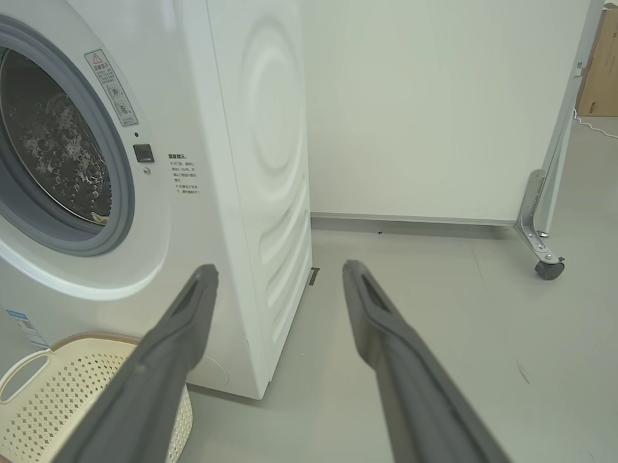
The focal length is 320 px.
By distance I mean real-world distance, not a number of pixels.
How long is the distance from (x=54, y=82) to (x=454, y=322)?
933 millimetres

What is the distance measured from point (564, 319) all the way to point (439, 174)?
0.48 meters

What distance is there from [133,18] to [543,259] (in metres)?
1.04

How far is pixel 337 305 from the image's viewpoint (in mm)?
801

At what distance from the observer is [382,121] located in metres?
0.94

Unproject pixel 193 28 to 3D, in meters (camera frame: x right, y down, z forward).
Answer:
(-0.108, -0.191, 0.286)

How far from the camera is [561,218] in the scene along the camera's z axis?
1.15 metres

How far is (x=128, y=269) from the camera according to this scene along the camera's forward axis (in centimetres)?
47.9

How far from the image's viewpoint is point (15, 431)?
0.45 metres

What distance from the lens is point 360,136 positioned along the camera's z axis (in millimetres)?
968

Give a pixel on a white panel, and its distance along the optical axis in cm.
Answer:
(418, 109), 91.4 cm

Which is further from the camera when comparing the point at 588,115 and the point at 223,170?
the point at 588,115

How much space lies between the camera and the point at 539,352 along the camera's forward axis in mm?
687

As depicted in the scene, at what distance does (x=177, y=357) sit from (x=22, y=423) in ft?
2.15

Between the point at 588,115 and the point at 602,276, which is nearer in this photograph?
the point at 602,276

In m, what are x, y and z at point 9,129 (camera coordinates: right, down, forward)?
(-0.525, -0.180, 0.503)

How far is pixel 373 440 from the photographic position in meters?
0.53

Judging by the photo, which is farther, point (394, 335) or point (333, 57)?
point (333, 57)
